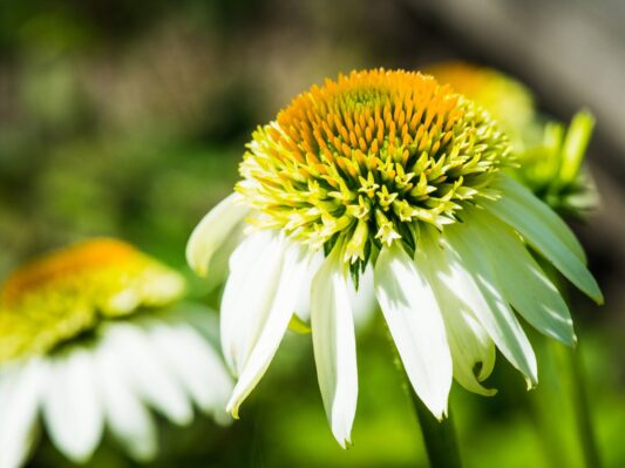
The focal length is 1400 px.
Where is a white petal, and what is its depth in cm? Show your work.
Pixel: (335, 346)
Opposite edges: (328, 257), (345, 447)
Apparent span = √((345 - 328)² + (447 - 257)²) = 191 px
Real span ≈ 2.6 cm
Distance = focal length · real span / apparent span = 1400 · 2.6 / 191 = 19.1 cm
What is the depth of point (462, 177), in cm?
20.3
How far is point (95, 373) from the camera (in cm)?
29.8
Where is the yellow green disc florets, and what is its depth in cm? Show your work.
Pixel: (371, 161)
Opposite edges: (237, 189), (502, 135)
Apparent span = √((502 - 237)² + (189 - 135)²) = 270 px
Real span ≈ 4.0 cm
Distance = focal length · real span / apparent span = 1400 · 4.0 / 270 = 20.7 cm
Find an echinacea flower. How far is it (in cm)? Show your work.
Pixel: (395, 228)
Opposite edges: (212, 210), (592, 277)
Apparent span = √((592 - 212)² + (277 - 210)²) = 386 px
Real span ≈ 5.6 cm
Distance = focal length · real span / apparent span = 1400 · 5.6 / 386 = 20.3 cm
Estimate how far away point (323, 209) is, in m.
0.206
